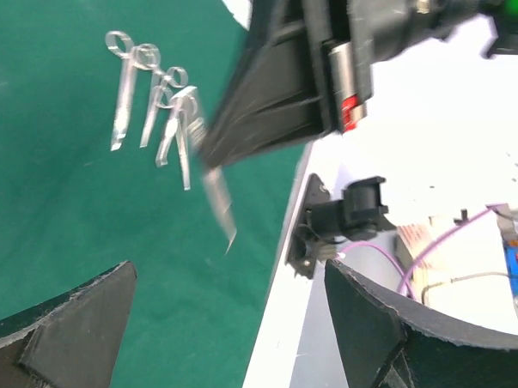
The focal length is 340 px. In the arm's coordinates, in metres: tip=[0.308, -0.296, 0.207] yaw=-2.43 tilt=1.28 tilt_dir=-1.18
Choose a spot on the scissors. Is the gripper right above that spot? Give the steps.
Scissors: pixel (143, 56)
Spot straight below the gripper: (63, 285)
Offset right in the image: about 0.045 m
Offset up in the image: about 0.259 m
Image right, in the arm's axes = (cos(yaw), sin(yaw)) = (cos(-2.43), sin(-2.43)) = (-0.757, -0.653)
Image up, in the arm's axes = (-sin(yaw), cos(yaw)) = (0.653, -0.757)
Move = offset right * image right + offset up * image up = 0.045 * (-0.757, -0.653) + 0.259 * (0.653, -0.757) = (0.135, -0.225) m
New position = tip + move = (0.308, -0.296) + (0.135, -0.225) = (0.443, -0.521) m
Length of the move = sqrt(0.135^2 + (-0.225)^2) = 0.262 m
Lined up (within 0.02 m)? 0.262 >= 0.02, so no
